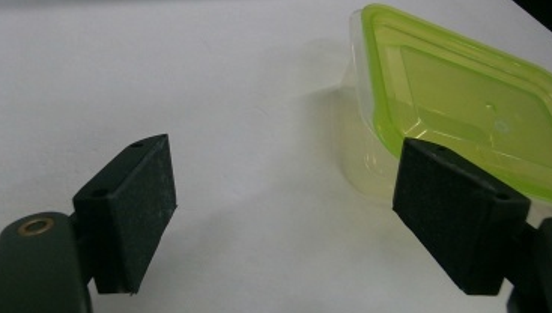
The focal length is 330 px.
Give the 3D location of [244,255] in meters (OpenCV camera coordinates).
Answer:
(-0.013, 0.040, 0.132)

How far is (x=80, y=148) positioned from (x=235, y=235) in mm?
74

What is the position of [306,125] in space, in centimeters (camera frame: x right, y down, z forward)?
(1.7, -1.8, 18.9)

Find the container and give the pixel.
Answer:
[473,112]

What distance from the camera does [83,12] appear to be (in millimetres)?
177

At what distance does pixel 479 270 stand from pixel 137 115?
0.143 m

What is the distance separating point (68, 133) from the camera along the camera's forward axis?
13.5 centimetres

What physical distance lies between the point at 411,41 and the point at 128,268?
0.654ft

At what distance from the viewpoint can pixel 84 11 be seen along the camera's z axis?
178mm

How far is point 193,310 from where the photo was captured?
113 mm

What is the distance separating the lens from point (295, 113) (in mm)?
191

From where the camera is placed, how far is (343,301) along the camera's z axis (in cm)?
13.6

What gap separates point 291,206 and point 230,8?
5.96 inches

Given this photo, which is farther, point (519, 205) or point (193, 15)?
point (193, 15)

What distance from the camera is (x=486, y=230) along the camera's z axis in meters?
0.074

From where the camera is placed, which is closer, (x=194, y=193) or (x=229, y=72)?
(x=194, y=193)

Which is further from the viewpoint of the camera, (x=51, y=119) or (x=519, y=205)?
(x=51, y=119)

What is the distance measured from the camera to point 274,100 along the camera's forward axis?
191 millimetres
